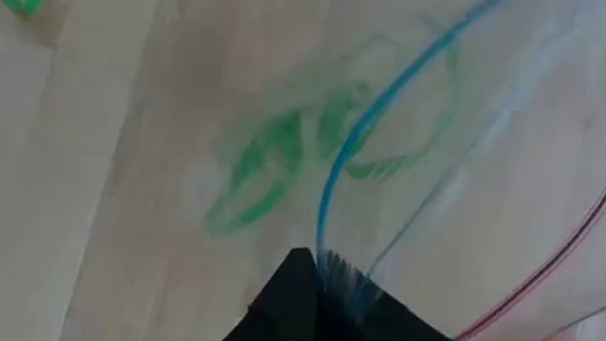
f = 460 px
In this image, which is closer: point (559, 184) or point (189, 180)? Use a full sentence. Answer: Depth-wise, of point (559, 184) and point (189, 180), the nearer is point (189, 180).
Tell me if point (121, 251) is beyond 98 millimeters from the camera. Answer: Yes
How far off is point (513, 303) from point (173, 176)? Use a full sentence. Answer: The real-world distance between point (173, 176) and point (513, 303) is approximately 209 millimeters.
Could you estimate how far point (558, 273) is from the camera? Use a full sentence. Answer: The distance between the lens and point (558, 273) is 284 millimeters.
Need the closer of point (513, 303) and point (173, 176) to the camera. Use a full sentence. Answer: From the camera's viewpoint, the closer of point (513, 303) and point (173, 176) is point (173, 176).
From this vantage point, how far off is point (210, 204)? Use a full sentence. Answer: In this image, the depth of point (210, 204) is roughly 242 millimeters.
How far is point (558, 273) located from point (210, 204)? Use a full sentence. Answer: The actual distance between point (558, 273) and point (210, 204) is close to 210 millimeters.
